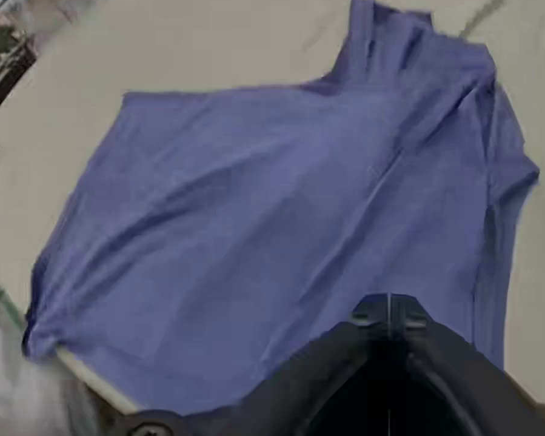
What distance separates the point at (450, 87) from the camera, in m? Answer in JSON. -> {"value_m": 0.302}
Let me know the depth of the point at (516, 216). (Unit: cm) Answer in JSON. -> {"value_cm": 23.7}
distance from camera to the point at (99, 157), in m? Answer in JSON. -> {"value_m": 0.510}
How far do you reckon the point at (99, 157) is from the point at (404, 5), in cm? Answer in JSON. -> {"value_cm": 52.2}
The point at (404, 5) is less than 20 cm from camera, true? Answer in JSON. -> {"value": false}
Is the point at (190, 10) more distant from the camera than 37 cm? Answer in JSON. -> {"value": true}
